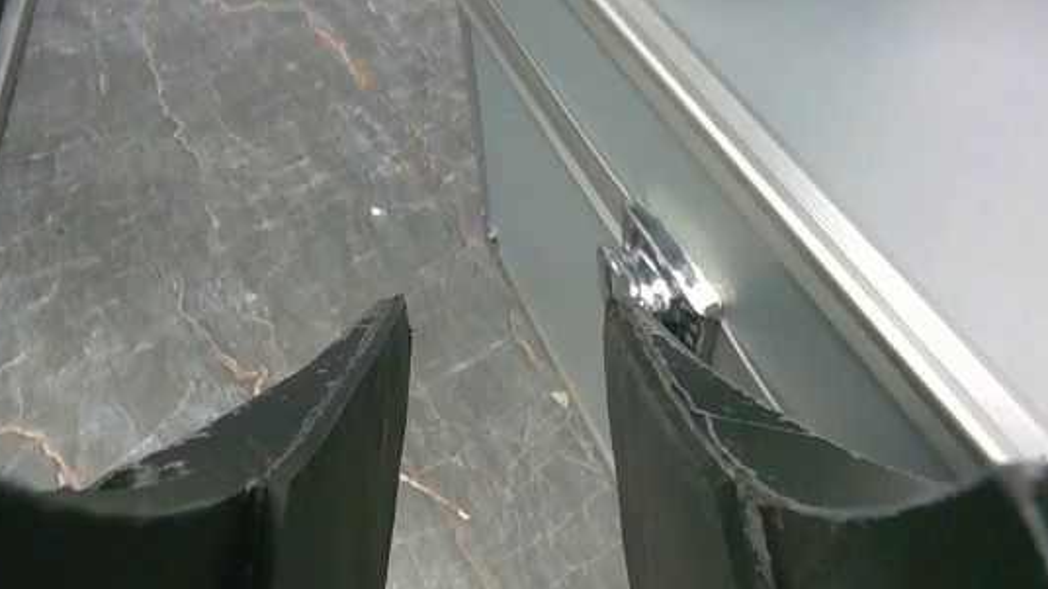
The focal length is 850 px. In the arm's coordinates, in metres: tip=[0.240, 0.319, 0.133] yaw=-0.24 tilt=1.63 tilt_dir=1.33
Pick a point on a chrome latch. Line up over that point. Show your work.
Chrome latch: pixel (648, 272)
Where the gripper would land: (518, 571)
Error right in the picture ≈ 0.026 m
Error up in the picture ≈ 0.010 m
Picture right, in the arm's axes = (cos(yaw), sin(yaw)) = (cos(-0.24), sin(-0.24)) = (0.971, -0.238)
Picture up, in the arm's axes = (-sin(yaw), cos(yaw)) = (0.238, 0.971)
Move = error right × picture right + error up × picture up = 0.026 × (0.971, -0.238) + 0.010 × (0.238, 0.971) = (0.028, 0.004) m
Target = tip + move = (0.240, 0.319) + (0.028, 0.004) = (0.268, 0.323) m
Length of the move = √(0.028² + 0.004²) = 0.028 m
Lined up already (within 0.02 m)? 0.028 ≥ 0.02, so no
